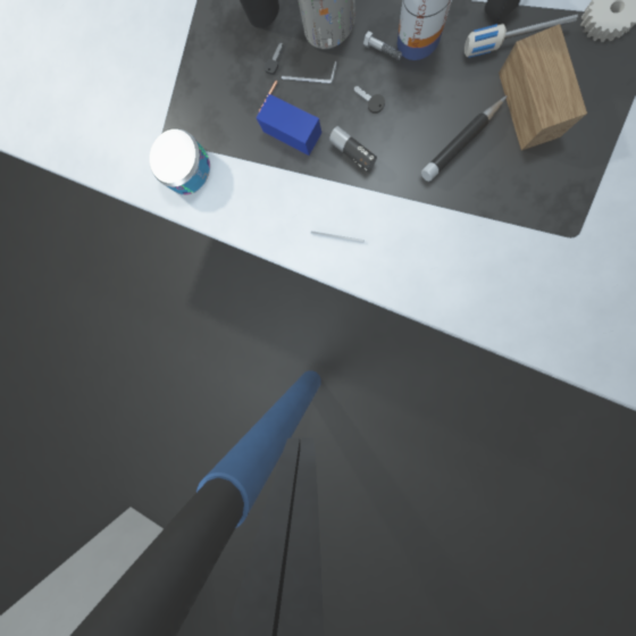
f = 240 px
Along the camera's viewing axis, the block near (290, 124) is 32.9 cm out.
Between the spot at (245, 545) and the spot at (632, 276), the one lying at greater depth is the spot at (245, 545).
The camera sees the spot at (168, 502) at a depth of 116.8 cm.
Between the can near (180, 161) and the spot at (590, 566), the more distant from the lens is the spot at (590, 566).
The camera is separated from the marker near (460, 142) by 30.0 cm.
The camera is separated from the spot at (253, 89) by 36.5 cm.
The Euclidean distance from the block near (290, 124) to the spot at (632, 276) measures 47.4 cm.
